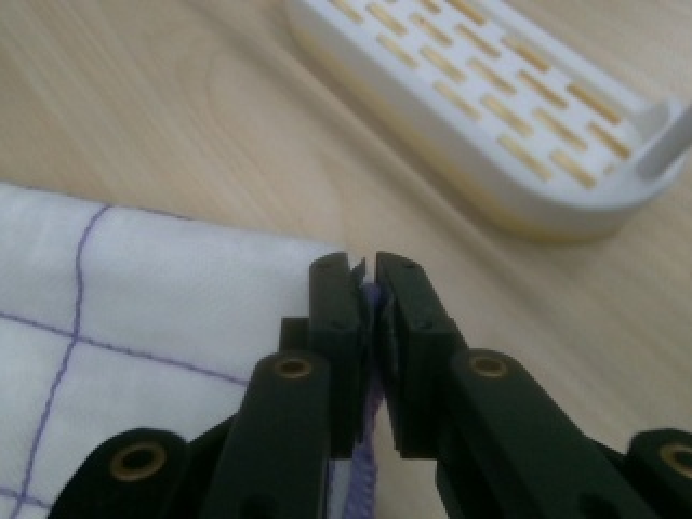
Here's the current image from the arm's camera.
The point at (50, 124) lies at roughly one hundred eighty-three millimetres from the camera.
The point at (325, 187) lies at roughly one hundred seventy-one millimetres from the camera.
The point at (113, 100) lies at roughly one hundred eighty-seven millimetres from the camera.
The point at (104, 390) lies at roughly one hundred forty-one millimetres from the camera.
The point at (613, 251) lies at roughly one hundred sixty-one millimetres from the camera.
